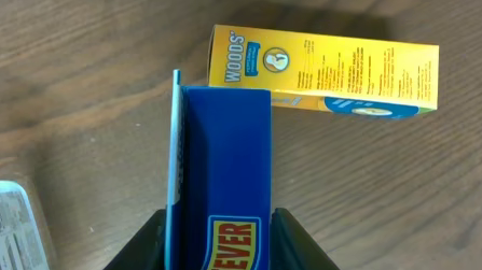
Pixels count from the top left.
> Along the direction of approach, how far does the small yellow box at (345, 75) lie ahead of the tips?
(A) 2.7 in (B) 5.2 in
B
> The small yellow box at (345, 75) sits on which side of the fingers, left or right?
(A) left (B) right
B
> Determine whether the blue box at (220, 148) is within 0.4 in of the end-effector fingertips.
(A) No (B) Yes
A
